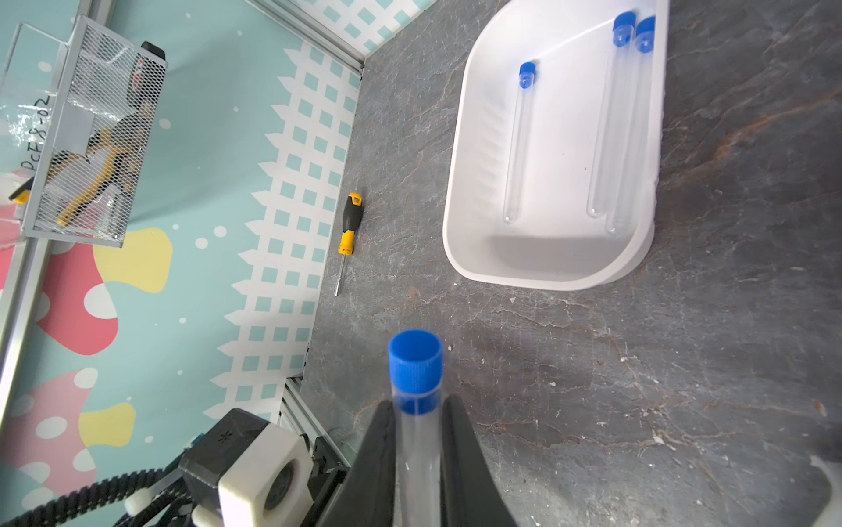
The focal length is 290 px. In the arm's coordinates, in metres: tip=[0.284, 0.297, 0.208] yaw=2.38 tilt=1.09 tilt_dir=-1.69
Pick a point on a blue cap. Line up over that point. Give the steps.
Blue cap: at (415, 361)
Where the gripper would land: (416, 423)
Offset right in the image ~ 0.012 m
Offset up in the image ~ 0.017 m
Image right, in the arm's axes = (cos(yaw), sin(yaw)) = (cos(2.38), sin(2.38)) = (-0.724, 0.690)
Image up, in the arm's axes = (-sin(yaw), cos(yaw)) = (-0.690, -0.724)
Move = offset right * image right + offset up * image up = 0.012 * (-0.724, 0.690) + 0.017 * (-0.690, -0.724) = (-0.020, -0.004) m
Target = tip + move = (0.284, 0.297) + (-0.020, -0.004) = (0.264, 0.293) m
Distance to move = sqrt((-0.020)**2 + (-0.004)**2) = 0.02040 m
Lined up before the move (within 0.02 m)? 0.02040 >= 0.02, so no
